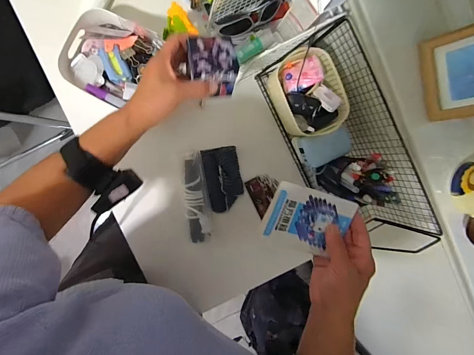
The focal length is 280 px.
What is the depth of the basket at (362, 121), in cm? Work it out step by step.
Edges: (304, 37), (410, 253)
Real size ~ 45.0 cm
Size in pixels = sqrt((410 - 304)**2 + (253 - 37)**2) = 241 px
Distance from the camera = focal length * real size / size in pixels = 280 * 45.0 / 241 = 52.3 cm
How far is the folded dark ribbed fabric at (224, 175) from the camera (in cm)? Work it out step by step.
Edges: (216, 148), (228, 210)
Real size ~ 13.1 cm
Size in pixels = sqrt((228 - 216)**2 + (210 - 148)**2) = 63 px
Distance from the camera = focal length * real size / size in pixels = 280 * 13.1 / 63 = 58.2 cm
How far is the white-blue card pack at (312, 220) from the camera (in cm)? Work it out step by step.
Edges: (270, 204), (346, 233)
Real size ~ 10.4 cm
Size in pixels = sqrt((346 - 270)**2 + (233 - 204)**2) = 81 px
Distance from the camera = focal length * real size / size in pixels = 280 * 10.4 / 81 = 36.0 cm
